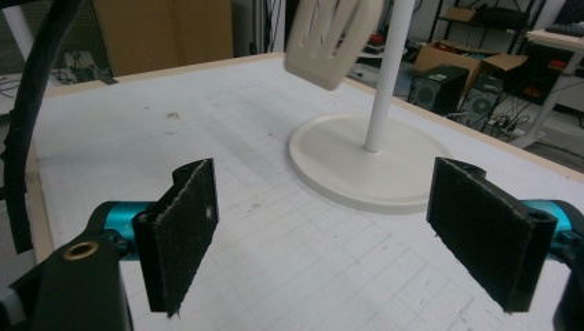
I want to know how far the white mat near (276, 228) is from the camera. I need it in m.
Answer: 0.275 metres
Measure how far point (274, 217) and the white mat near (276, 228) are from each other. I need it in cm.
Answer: 1.5 centimetres
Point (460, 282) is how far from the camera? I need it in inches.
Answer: 9.3 inches
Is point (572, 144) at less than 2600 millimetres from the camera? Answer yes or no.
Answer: yes
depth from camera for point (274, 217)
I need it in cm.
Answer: 28.7 centimetres
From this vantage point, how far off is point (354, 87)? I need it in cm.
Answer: 58.6 centimetres
